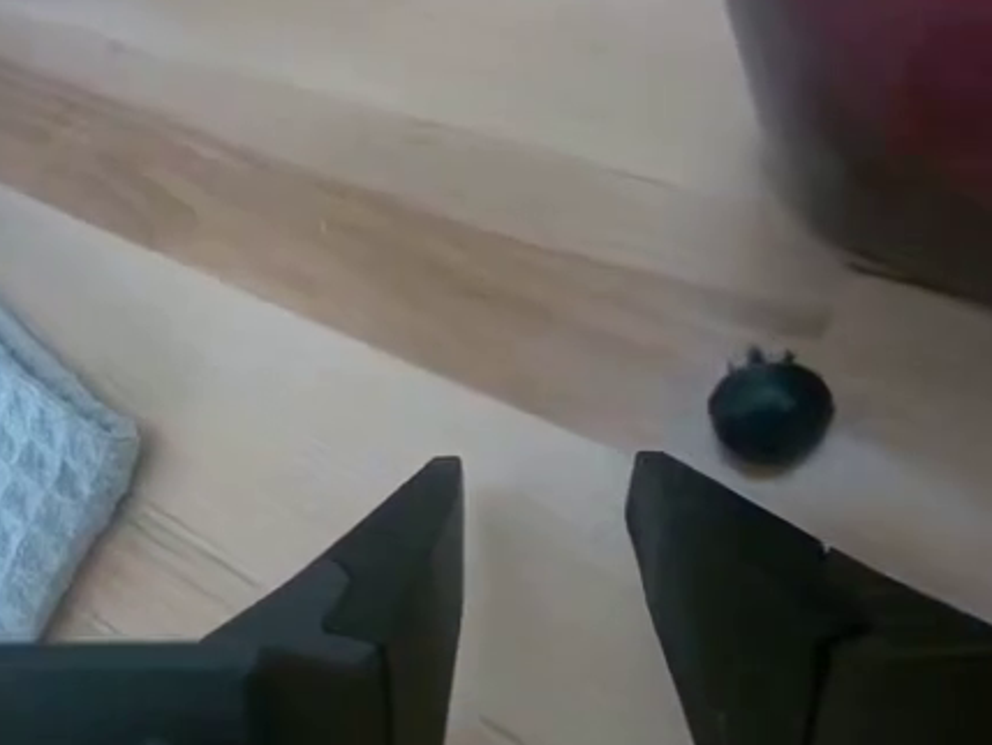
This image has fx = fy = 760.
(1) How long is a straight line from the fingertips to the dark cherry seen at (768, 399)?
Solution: 32 millimetres
